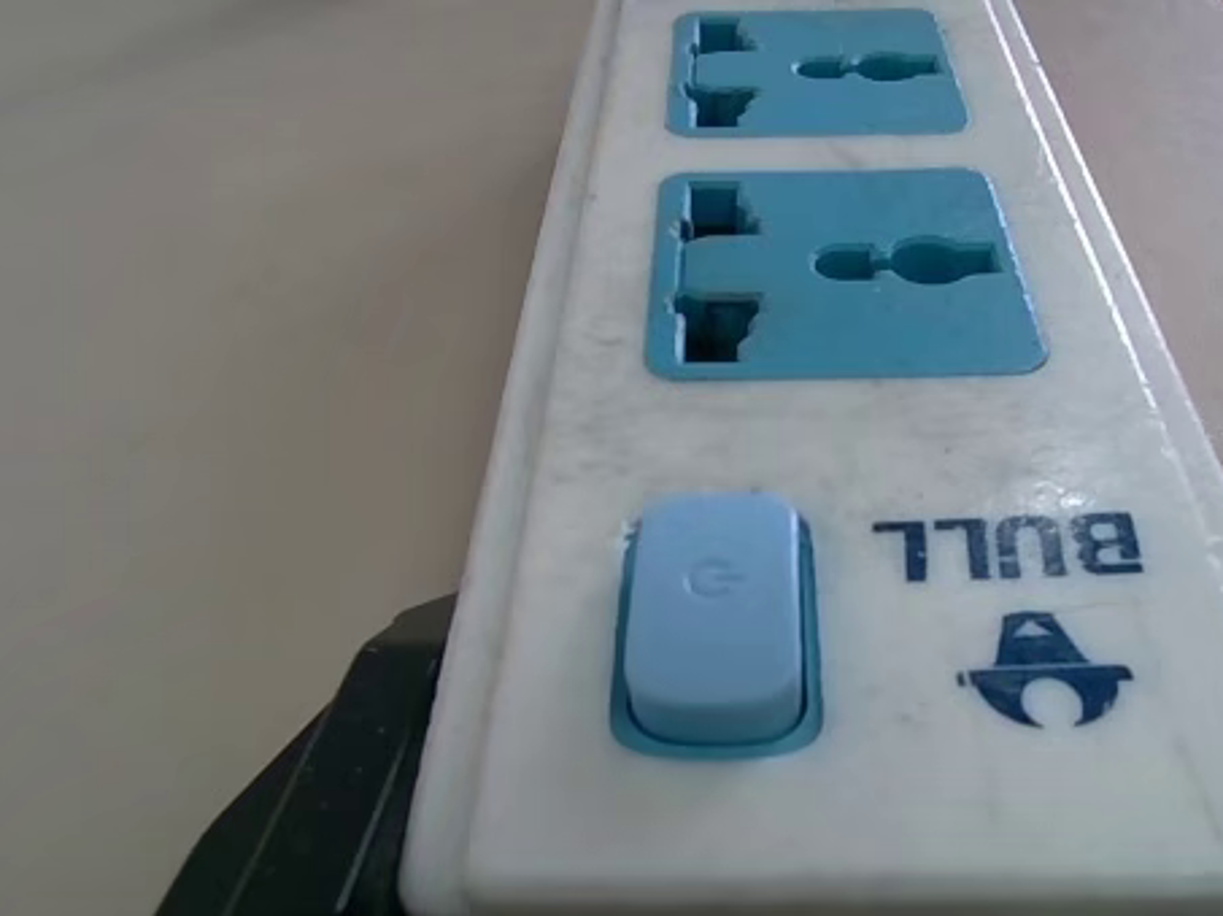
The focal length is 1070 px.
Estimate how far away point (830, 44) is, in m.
0.125
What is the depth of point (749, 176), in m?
0.104
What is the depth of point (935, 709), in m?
0.064
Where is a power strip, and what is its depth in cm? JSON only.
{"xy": [881, 733], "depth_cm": 6.3}
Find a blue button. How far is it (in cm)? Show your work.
Position in the image: (714, 666)
Endpoints: (624, 620), (800, 620)
Span in pixels = 800 - 624 = 176 px
Actual span ≈ 1.1 cm
Distance from the camera = focal length · actual span / span in pixels = 1070 · 1.1 / 176 = 6.7 cm
